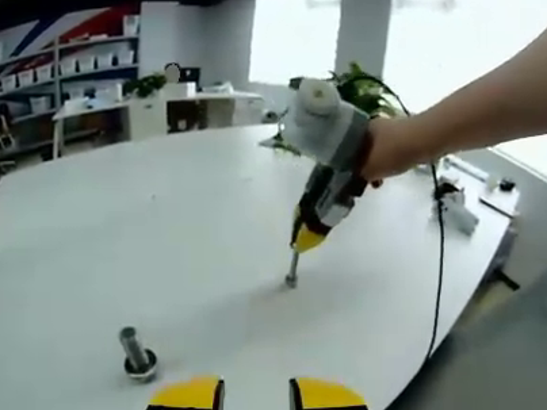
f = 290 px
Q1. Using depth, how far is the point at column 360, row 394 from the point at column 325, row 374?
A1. About 4.7 centimetres.

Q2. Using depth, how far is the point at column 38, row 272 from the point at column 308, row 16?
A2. About 379.1 centimetres.

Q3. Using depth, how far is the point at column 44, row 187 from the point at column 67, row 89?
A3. About 472.0 centimetres.

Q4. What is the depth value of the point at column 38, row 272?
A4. About 34.4 centimetres.

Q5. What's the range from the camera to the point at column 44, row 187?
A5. About 63.8 centimetres.

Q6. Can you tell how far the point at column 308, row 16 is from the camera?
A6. About 306.1 centimetres.

